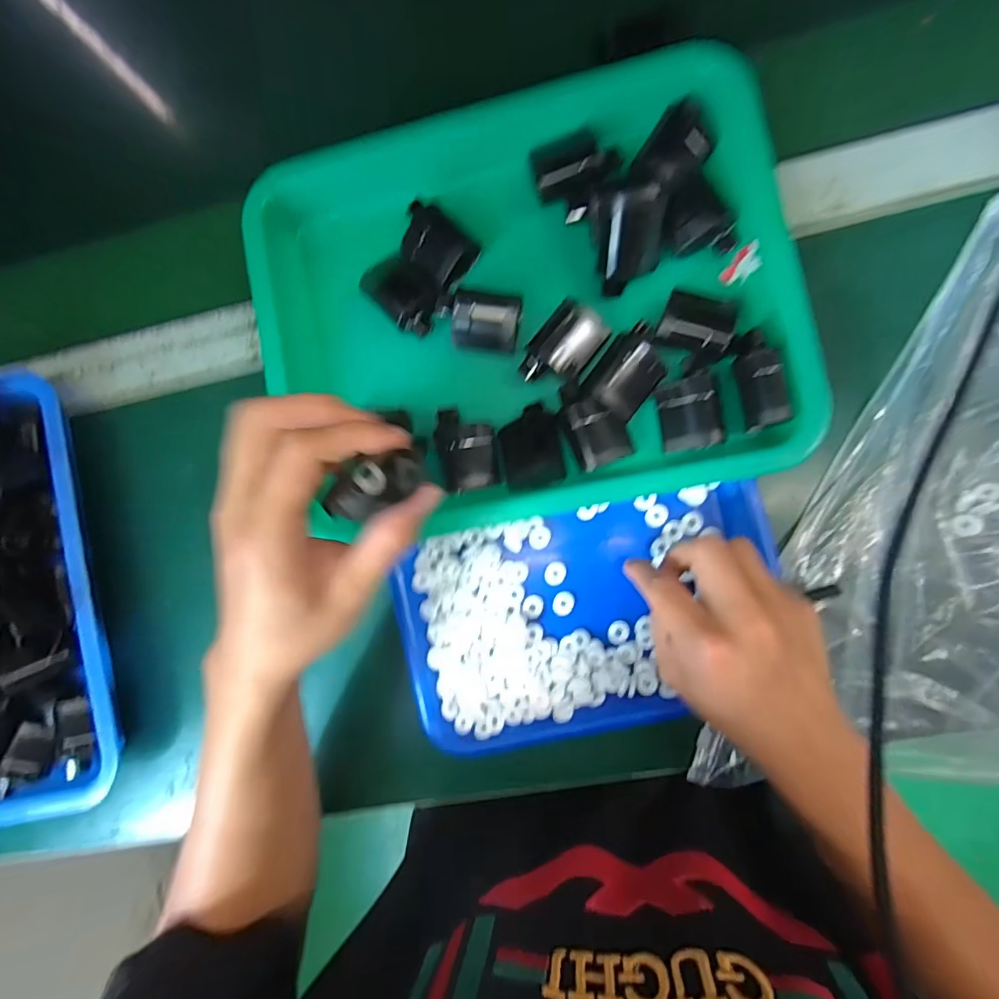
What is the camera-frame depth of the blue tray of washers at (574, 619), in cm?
33.2
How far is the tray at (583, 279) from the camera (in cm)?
32.5
